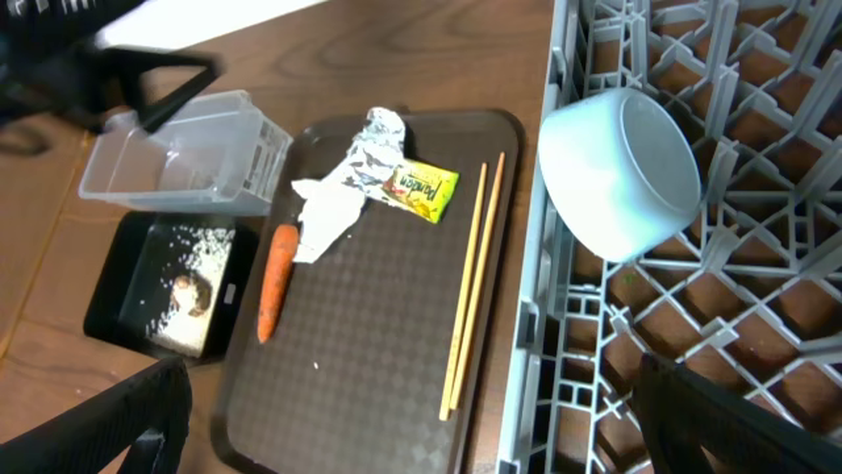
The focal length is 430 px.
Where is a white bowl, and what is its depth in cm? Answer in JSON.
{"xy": [615, 153], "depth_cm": 24.4}
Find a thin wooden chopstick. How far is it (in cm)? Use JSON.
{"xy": [483, 170], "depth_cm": 41.9}
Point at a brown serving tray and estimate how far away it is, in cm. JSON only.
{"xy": [329, 402], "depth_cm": 42.6}
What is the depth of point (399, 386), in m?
0.396
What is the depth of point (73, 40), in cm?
21.7
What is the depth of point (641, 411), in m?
0.087
